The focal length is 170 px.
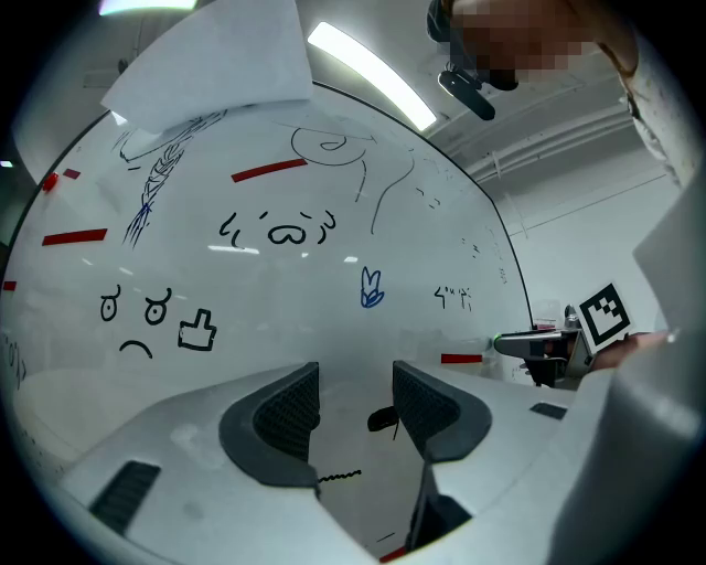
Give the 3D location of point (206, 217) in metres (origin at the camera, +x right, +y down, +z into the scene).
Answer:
(-0.114, -0.049, 0.098)

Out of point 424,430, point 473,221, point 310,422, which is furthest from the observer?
point 473,221

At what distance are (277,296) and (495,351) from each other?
336 millimetres

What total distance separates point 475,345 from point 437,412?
19.0cm

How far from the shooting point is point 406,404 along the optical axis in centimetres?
9.2

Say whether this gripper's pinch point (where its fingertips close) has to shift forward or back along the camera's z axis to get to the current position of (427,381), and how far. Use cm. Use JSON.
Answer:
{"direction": "back", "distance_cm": 3.3}

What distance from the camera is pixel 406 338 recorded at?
0.147 metres

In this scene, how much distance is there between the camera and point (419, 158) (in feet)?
1.028

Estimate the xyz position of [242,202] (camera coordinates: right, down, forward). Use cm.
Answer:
(-9.3, -6.6, 11.5)

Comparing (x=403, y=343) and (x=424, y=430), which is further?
(x=403, y=343)

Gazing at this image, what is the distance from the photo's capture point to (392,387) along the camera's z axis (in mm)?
125

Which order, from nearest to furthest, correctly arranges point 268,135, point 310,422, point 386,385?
point 310,422, point 386,385, point 268,135

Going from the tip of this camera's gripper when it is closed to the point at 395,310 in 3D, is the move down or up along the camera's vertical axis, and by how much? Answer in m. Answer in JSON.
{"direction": "up", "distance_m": 0.026}

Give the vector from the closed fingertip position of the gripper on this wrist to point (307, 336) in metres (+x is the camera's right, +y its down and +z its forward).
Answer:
(-0.041, -0.016, 0.000)

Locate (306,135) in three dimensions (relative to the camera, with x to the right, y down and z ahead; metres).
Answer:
(-0.065, -0.194, 0.174)

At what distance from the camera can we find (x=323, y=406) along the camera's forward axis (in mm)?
99

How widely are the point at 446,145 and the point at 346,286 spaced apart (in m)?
2.862

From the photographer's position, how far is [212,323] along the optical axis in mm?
84

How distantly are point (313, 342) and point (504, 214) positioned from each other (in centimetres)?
250.9

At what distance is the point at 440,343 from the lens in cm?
16.5

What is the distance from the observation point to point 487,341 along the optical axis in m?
0.216

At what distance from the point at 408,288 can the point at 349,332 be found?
8.0 centimetres

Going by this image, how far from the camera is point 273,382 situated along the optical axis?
0.079 m

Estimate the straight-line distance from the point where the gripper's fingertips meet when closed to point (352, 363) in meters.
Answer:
0.015

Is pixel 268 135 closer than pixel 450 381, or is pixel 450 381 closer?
pixel 450 381

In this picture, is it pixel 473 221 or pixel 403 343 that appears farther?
pixel 473 221

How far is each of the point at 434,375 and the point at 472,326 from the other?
176mm
